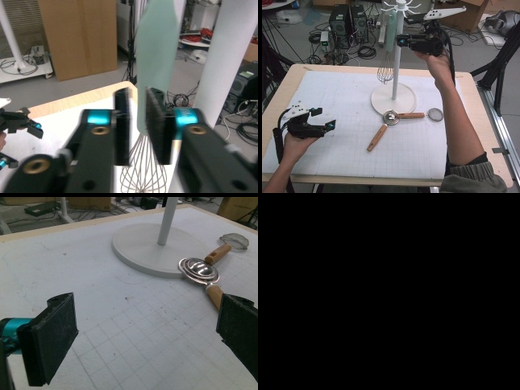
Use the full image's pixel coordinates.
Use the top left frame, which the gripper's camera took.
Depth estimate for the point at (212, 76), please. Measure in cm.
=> around 10.6cm
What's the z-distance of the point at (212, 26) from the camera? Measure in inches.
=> around 111.6in
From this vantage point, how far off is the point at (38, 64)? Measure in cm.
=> around 209.2cm
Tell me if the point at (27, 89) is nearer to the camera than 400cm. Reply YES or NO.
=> YES
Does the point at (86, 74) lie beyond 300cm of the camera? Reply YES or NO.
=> NO
